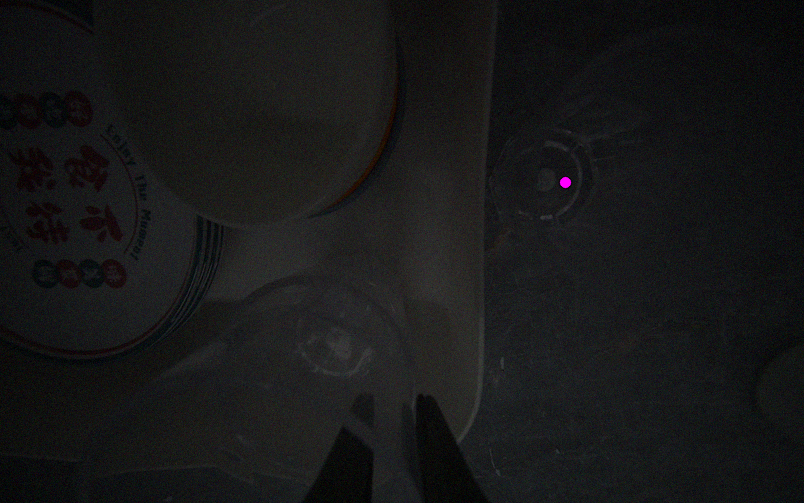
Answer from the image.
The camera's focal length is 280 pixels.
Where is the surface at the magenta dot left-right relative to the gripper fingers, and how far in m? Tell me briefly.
0.113 m to the right, approximately.
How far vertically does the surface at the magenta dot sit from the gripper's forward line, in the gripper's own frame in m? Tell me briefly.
Just 0.042 m up.
